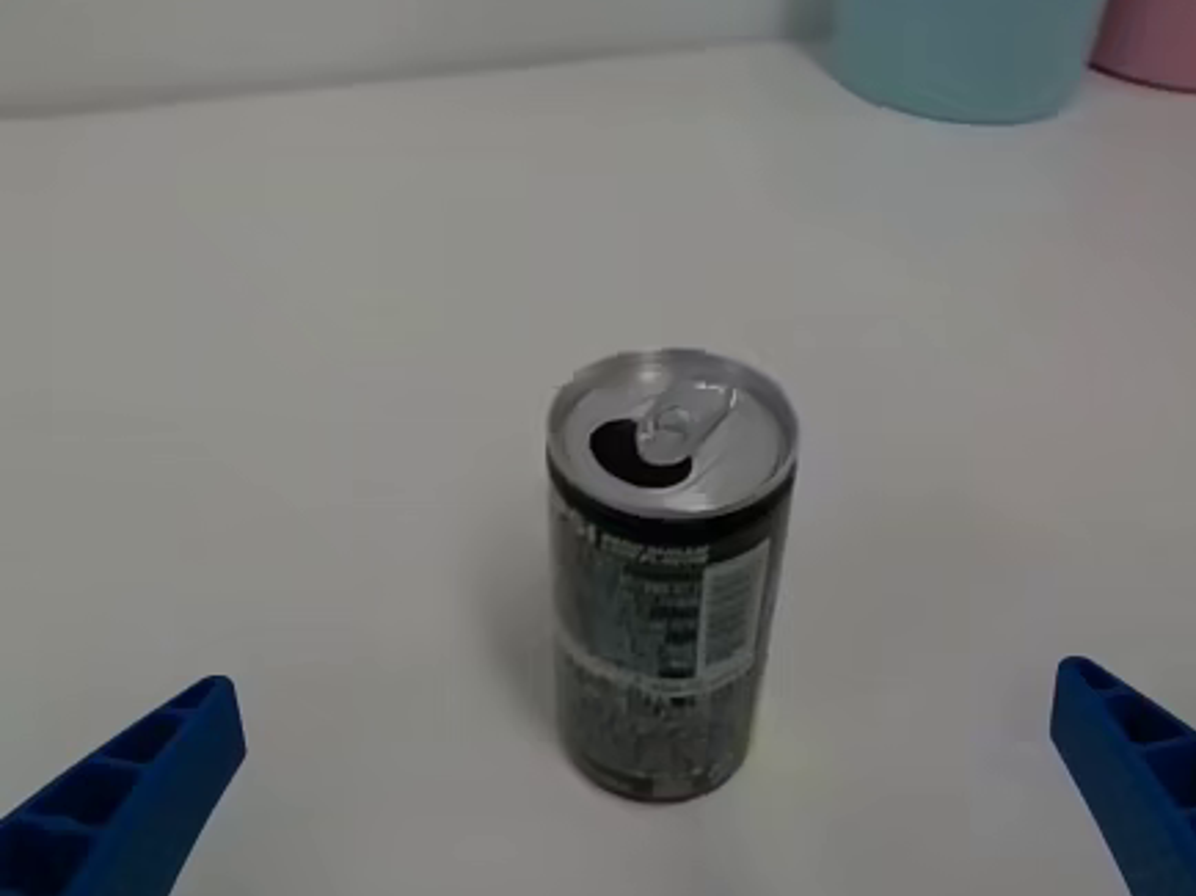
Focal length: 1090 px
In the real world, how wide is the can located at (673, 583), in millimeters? approximately 49 mm
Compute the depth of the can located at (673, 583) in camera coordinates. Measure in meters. approximately 0.218 m
